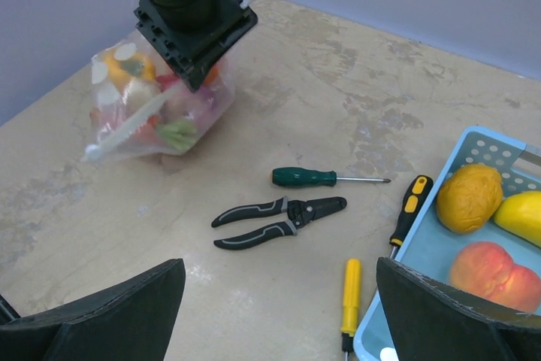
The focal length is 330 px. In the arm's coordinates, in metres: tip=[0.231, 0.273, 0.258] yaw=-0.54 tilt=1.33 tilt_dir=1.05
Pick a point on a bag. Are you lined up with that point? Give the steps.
Bag: pixel (152, 118)
Where the gripper would land if lowered straight down: (301, 345)
Gap right in the image ≈ -0.164 m
Gap up in the image ≈ 0.236 m
Image right, in the arm's axes = (cos(yaw), sin(yaw)) = (cos(-0.54), sin(-0.54)) = (0.858, -0.514)
Image up, in the arm's axes = (-sin(yaw), cos(yaw)) = (0.514, 0.858)
Move = gap right · image right + gap up · image up = -0.164 · (0.858, -0.514) + 0.236 · (0.514, 0.858) = (-0.019, 0.287) m
New position = tip + move = (0.231, 0.273) + (-0.019, 0.287) = (0.212, 0.560) m
Length of the move = √((-0.019)² + 0.287²) = 0.288 m
Lined up (within 0.02 m)? 0.288 ≥ 0.02, so no
